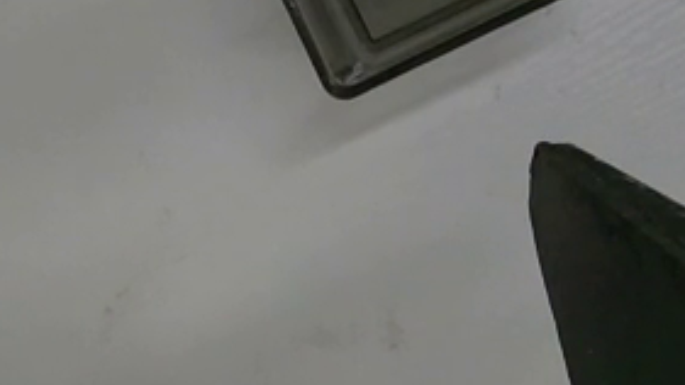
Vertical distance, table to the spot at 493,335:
0.0 cm.
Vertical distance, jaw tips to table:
16.0 cm.
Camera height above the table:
30.6 cm.
